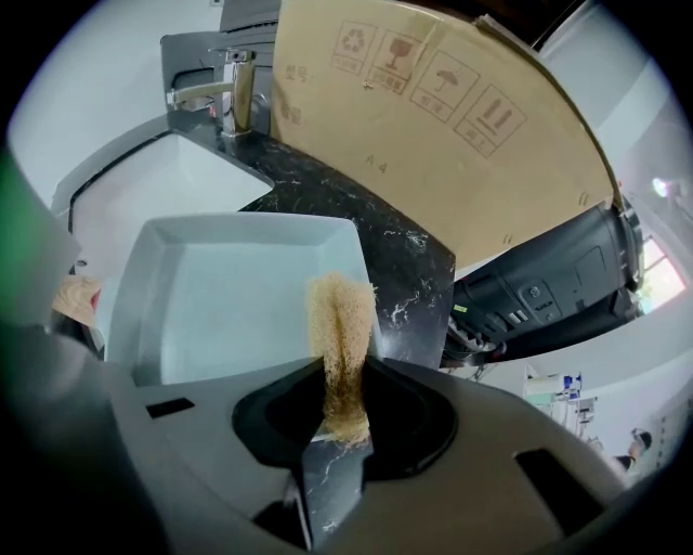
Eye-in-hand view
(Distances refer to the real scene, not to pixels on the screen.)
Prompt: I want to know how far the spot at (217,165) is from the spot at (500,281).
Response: 96.3 centimetres

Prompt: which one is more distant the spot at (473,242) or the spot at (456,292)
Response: the spot at (456,292)

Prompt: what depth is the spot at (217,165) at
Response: 20.7 centimetres

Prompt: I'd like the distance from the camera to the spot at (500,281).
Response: 54.5 centimetres

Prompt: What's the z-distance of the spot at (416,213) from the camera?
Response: 25.1 centimetres

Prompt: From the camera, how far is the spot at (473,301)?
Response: 67.7 centimetres

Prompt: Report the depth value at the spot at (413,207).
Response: 24.7 centimetres

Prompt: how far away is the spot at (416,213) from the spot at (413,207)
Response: 1.1 centimetres

